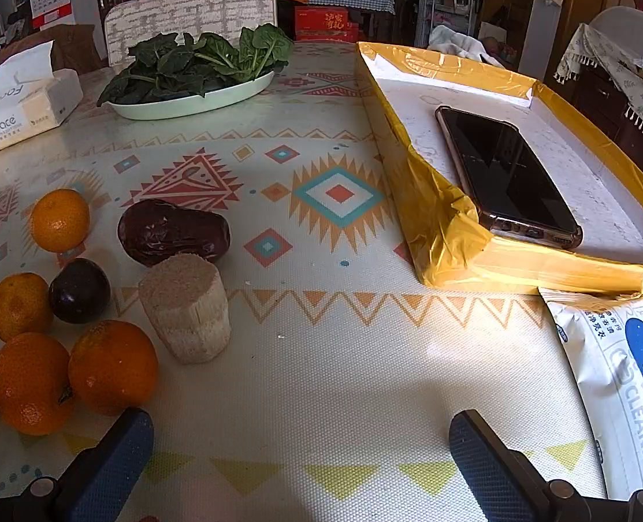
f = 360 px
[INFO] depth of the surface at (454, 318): 6in
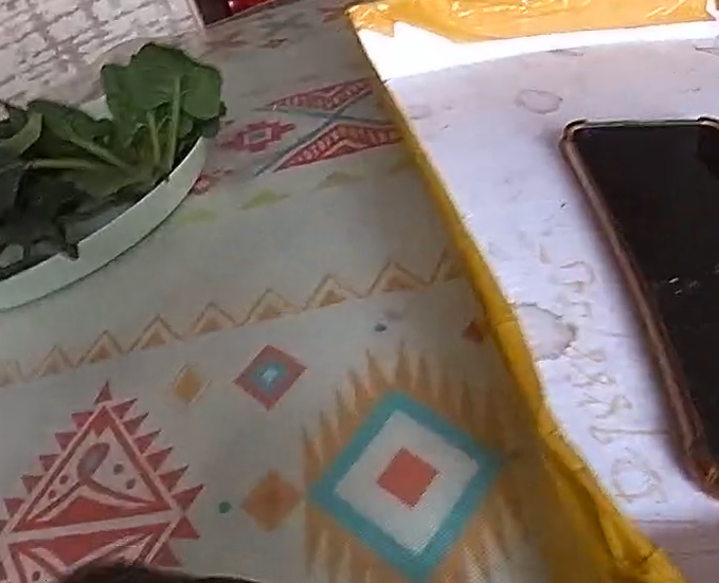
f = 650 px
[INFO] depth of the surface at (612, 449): 6in
